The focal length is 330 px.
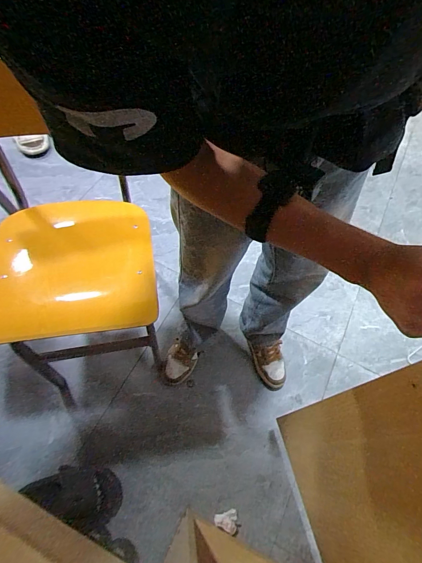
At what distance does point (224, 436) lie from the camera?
38.86 inches

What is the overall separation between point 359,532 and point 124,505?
596 millimetres

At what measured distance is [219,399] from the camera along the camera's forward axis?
1.046 meters

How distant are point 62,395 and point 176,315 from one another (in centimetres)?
43.3

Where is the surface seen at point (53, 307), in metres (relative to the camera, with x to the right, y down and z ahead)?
(-0.357, 0.059, 0.737)

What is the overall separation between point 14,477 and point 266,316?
2.668ft

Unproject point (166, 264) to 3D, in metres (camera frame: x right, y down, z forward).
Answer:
(-0.170, -0.064, 1.239)

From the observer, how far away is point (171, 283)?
1223mm

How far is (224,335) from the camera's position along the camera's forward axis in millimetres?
1131

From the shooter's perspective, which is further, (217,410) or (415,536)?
(217,410)

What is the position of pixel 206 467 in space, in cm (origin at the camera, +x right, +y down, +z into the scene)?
(-1.4, 53.8, 94.1)

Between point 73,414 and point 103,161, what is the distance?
879 mm

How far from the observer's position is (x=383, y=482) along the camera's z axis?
1.607 ft

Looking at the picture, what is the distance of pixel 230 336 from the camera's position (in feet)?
3.699

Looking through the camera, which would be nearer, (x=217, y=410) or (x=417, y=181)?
(x=217, y=410)

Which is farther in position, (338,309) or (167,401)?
(338,309)

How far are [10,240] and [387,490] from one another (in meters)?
0.933

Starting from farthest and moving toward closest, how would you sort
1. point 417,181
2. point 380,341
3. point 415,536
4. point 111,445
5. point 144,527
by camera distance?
point 417,181
point 380,341
point 111,445
point 144,527
point 415,536

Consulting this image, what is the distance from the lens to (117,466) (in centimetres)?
91.9

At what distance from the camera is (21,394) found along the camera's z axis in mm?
976

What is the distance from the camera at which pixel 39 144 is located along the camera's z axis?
1.387 metres

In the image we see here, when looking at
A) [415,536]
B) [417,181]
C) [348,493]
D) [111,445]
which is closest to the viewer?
[415,536]

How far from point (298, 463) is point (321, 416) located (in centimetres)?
27.4
